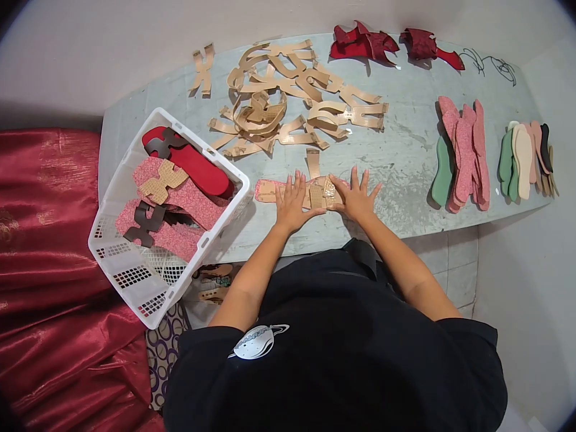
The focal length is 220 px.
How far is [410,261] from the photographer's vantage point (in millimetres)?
334

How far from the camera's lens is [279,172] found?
1.878ft

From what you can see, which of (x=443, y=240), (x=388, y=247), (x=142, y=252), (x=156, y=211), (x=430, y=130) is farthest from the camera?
(x=443, y=240)

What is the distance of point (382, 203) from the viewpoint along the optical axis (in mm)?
549

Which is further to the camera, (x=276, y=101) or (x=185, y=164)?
(x=276, y=101)

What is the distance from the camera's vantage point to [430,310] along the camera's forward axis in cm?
23.2

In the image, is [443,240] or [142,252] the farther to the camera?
[443,240]

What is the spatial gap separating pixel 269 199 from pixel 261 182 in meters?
0.051

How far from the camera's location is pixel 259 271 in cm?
39.6

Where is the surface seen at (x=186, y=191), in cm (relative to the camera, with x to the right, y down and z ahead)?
(-22.3, -5.3, 45.1)

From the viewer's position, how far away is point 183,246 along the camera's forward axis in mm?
508

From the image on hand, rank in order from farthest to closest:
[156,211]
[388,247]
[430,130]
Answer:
[430,130] > [156,211] > [388,247]

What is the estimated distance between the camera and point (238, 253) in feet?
1.954

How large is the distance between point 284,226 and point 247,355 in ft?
1.121

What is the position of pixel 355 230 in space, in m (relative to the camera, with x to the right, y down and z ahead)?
(0.176, 0.038, 0.559)

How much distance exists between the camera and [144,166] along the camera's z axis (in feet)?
1.227

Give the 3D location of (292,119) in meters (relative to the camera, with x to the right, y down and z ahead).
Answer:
(0.010, -0.267, 0.573)

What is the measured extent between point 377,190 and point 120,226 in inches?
24.62

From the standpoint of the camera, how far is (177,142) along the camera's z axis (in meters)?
0.443

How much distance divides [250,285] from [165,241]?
0.261 meters

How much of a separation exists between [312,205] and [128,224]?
45.2 centimetres

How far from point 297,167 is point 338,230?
7.71 inches

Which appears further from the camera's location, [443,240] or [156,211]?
[443,240]
